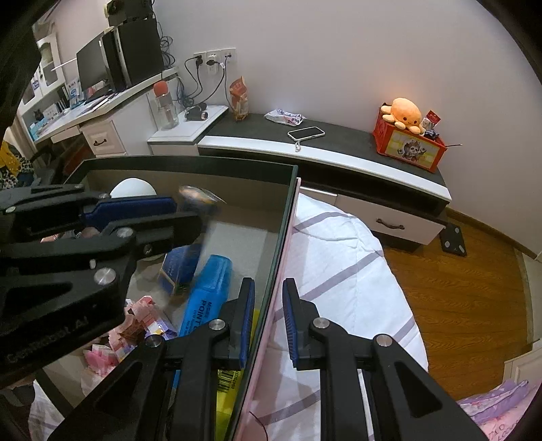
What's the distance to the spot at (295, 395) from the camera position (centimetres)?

Approximately 10.7 centimetres.

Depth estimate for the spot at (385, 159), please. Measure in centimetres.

Approximately 76.9 centimetres.

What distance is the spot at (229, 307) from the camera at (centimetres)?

Approximately 9.0 centimetres.

